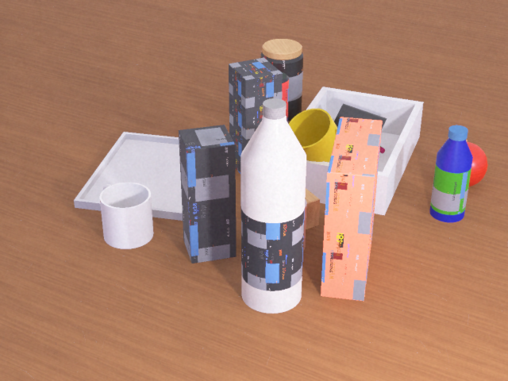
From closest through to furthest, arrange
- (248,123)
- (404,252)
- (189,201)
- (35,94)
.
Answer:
(189,201) < (404,252) < (248,123) < (35,94)

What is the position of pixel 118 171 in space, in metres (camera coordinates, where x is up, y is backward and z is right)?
(0.034, -1.600, -0.246)

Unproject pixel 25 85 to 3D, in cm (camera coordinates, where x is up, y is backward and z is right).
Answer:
(23.0, -192.5, -50.0)

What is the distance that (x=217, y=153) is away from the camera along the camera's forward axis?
127.6cm

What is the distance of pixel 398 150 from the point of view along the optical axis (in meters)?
1.52

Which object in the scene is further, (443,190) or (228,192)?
(443,190)

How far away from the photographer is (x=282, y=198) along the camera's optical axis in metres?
1.16

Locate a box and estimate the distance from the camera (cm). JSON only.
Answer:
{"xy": [350, 208], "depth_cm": 120.9}

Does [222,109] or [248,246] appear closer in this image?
[248,246]

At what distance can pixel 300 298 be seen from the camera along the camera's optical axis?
50.77 inches

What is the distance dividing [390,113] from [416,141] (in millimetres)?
74

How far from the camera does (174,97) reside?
1.88 m

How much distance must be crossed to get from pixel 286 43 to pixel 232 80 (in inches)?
10.07

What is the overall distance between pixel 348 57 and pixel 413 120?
48.2 centimetres

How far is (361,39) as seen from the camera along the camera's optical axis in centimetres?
215.8

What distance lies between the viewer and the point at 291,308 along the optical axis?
1272 mm

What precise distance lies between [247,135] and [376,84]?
50.7 centimetres

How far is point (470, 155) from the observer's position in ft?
4.65
